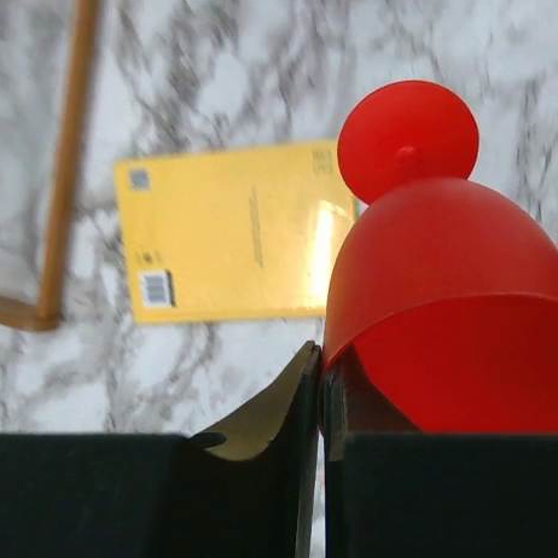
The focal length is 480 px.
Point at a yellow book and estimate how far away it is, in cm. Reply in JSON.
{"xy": [233, 233], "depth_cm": 42.5}
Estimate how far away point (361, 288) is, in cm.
13.3
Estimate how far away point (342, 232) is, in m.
0.411
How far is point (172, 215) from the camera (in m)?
0.432
